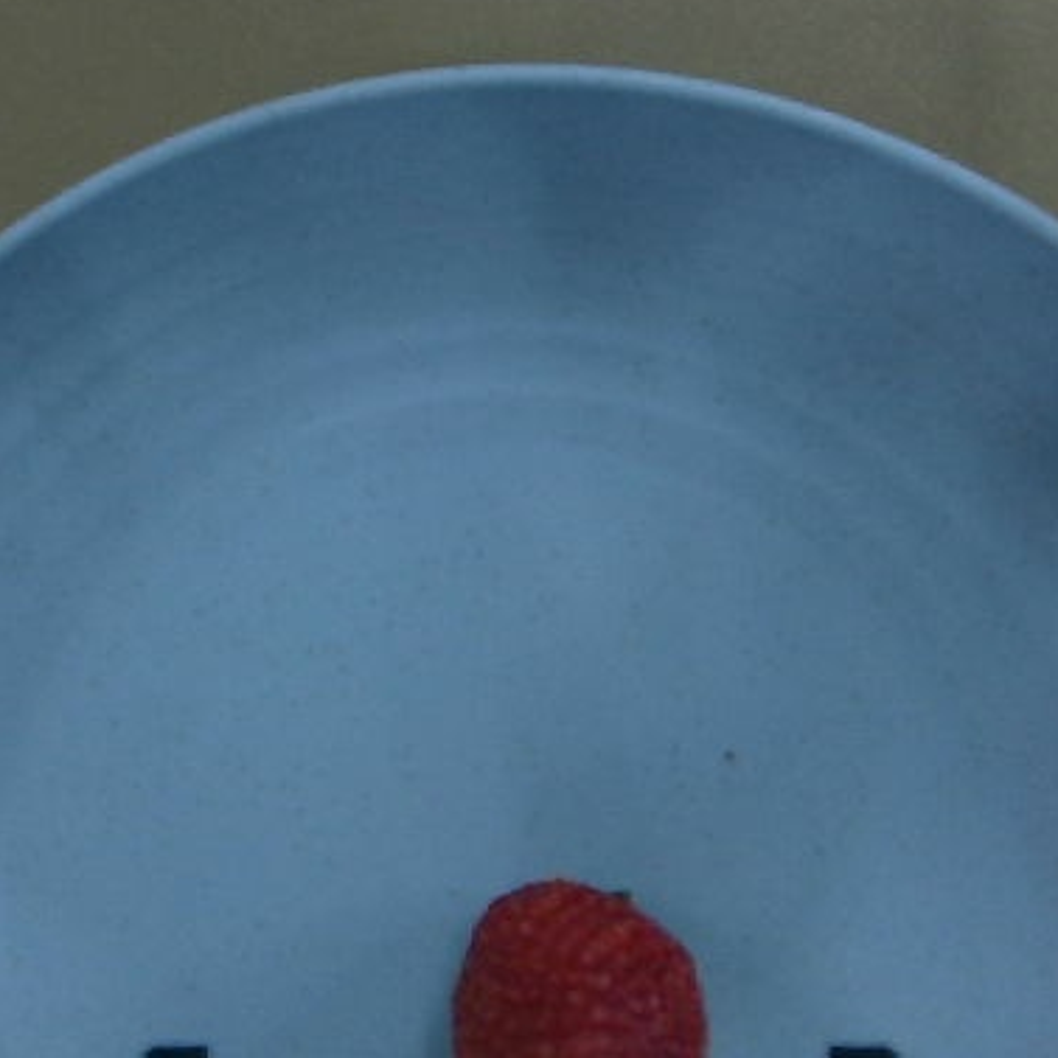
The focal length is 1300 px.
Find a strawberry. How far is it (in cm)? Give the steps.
Pixel: (582, 978)
Opposite edges: (461, 968), (694, 968)
Size in pixels = 694 - 461 = 233 px
Physical size ≈ 3.1 cm
Depth = focal length × physical size / size in pixels = 1300 × 3.1 / 233 = 17.3 cm
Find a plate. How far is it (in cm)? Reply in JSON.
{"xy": [427, 500], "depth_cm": 18.2}
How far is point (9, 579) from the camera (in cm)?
18.0
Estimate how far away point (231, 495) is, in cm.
18.4
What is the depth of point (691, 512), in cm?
17.9
